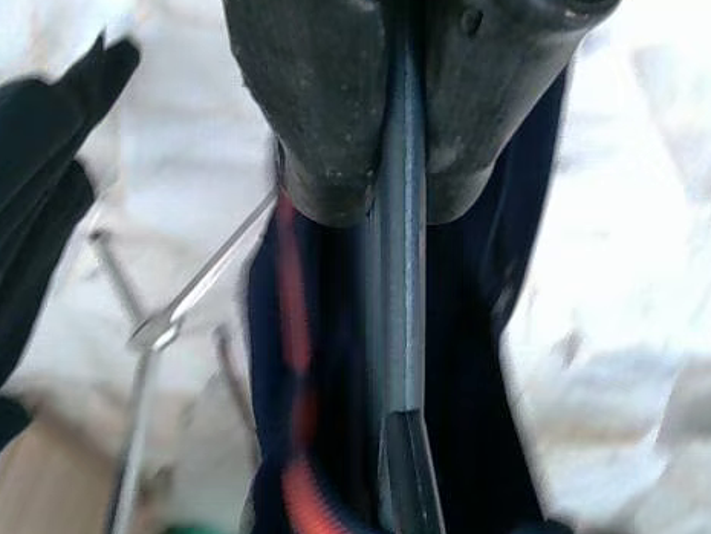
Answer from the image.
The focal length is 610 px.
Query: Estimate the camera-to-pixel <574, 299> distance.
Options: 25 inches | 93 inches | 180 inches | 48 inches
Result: 48 inches
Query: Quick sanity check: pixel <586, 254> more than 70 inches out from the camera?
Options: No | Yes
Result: No
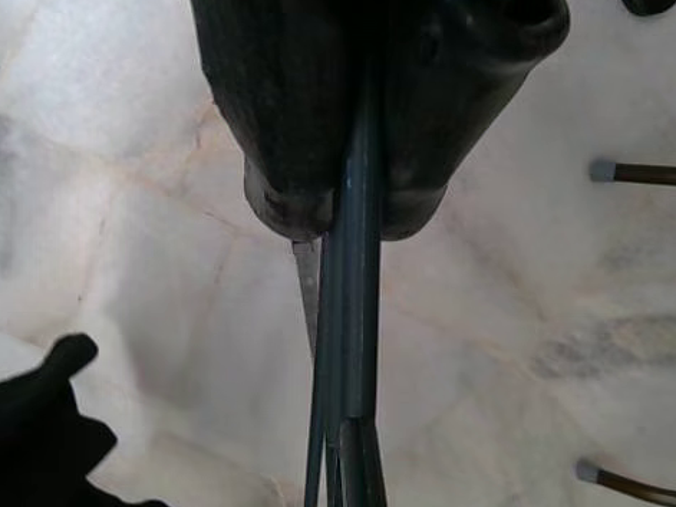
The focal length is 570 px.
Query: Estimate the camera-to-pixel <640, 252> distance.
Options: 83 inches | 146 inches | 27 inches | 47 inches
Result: 27 inches
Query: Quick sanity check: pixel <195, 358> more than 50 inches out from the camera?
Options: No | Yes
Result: No
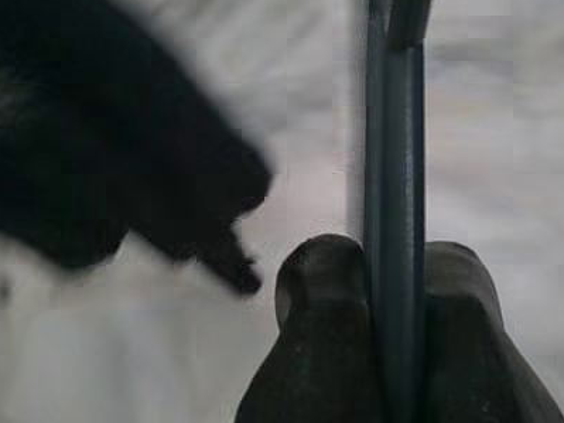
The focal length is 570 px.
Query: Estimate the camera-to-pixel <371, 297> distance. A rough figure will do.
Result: 3 inches
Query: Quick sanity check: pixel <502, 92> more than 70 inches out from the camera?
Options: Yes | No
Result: No
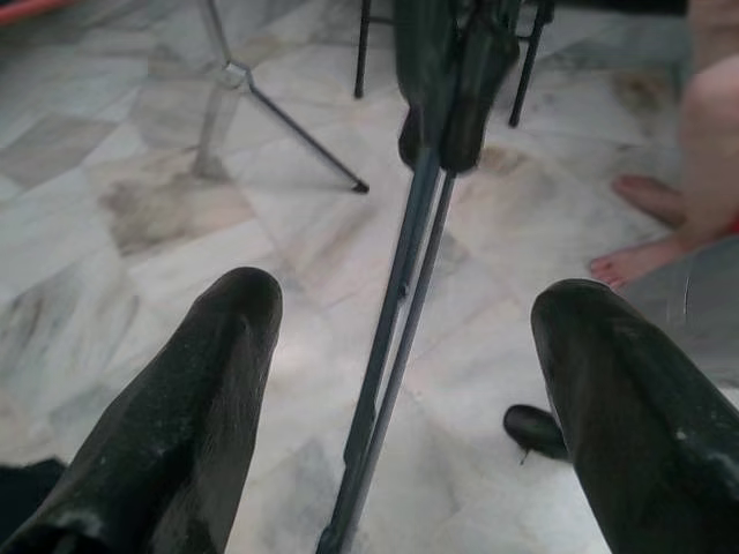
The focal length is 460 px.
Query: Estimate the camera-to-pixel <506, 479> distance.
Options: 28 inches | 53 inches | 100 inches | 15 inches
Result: 28 inches
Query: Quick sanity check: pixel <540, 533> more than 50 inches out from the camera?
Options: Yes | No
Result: No
